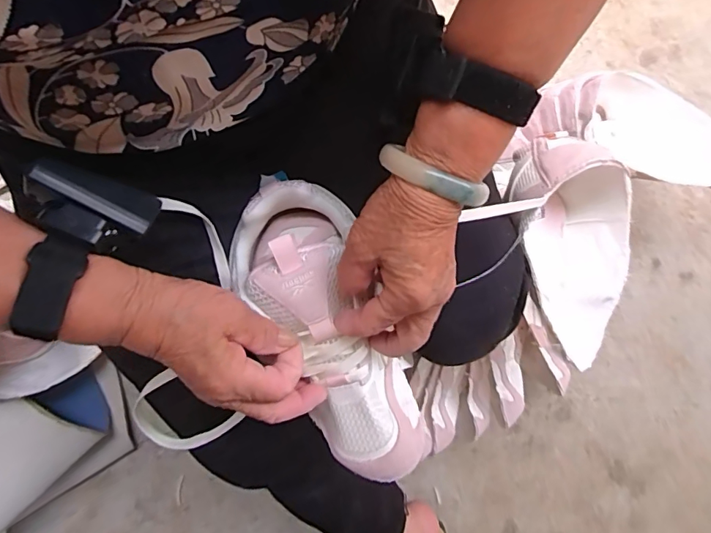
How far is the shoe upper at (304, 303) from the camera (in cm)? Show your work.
Edges: (269, 177), (373, 481)
True size ~ 23.2 cm
Size in the image = sqrt((373 - 269)**2 + (481 - 177)**2) = 321 px
Focal length ~ 480 px
Depth = focal length * true size / size in the image = 480 * 23.2 / 321 = 34.7 cm
